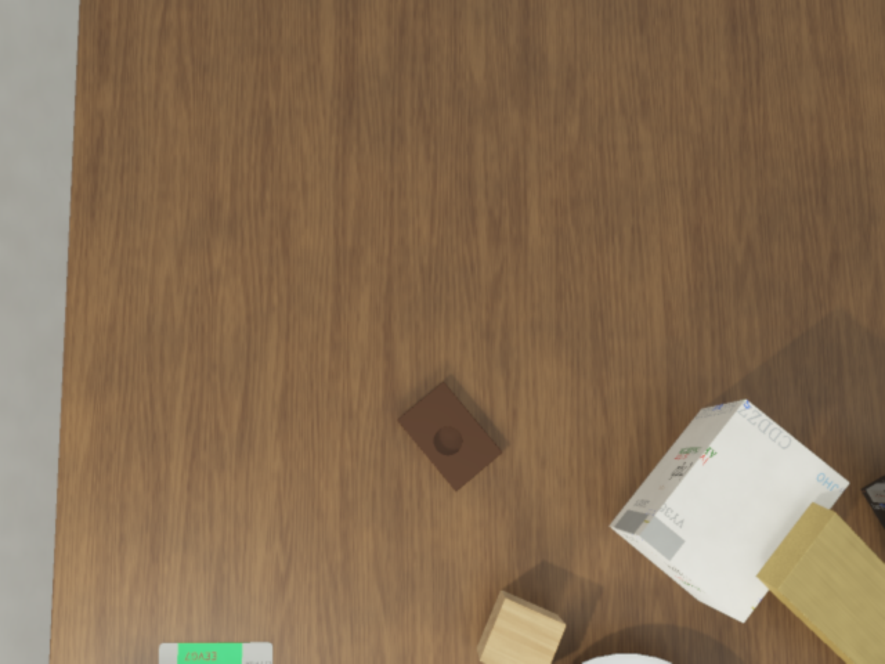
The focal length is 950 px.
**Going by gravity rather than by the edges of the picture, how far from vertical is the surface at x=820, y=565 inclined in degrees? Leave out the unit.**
64

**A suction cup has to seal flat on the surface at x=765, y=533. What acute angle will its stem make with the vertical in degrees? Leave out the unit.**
0

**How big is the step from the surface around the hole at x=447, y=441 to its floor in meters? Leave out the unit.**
0.008

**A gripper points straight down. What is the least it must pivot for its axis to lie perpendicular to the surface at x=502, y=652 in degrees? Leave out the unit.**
0

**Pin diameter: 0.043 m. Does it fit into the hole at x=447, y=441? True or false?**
False

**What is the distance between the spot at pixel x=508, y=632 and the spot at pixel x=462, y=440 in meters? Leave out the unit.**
0.146

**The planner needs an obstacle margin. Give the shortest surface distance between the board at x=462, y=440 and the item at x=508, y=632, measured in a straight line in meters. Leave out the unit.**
0.082

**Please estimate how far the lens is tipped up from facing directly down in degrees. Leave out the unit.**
8

